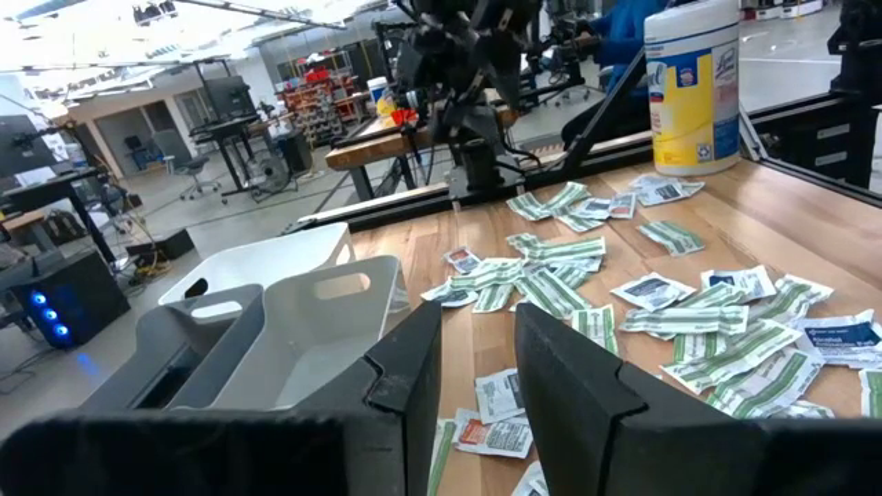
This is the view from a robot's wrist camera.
For the fingers to line up with the narrow green-and-white strip packet at pixel 593,323, the hand should shift 11.8 centimetres to the right.
The remaining forward travel before the fingers are even with the narrow green-and-white strip packet at pixel 593,323 is 24.9 centimetres.
